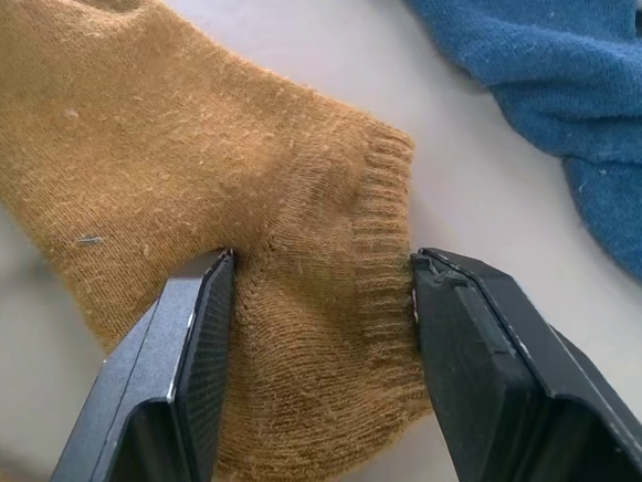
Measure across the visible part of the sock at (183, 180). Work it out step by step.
Real size ≈ 7.5 cm
Endpoints: (67, 286), (291, 83)
Apparent size = sqrt((291 - 67)^2 + (286 - 83)^2) = 302 px
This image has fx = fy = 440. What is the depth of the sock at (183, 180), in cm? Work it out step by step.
Distance = focal length * real size / apparent size = 440 * 7.5 / 302 = 10.9 cm
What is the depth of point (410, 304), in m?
0.10
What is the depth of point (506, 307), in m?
0.07
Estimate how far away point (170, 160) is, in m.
0.11
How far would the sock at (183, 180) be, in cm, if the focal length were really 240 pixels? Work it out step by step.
Distance = focal length * real size / apparent size = 240 * 7.5 / 302 = 6.0 cm
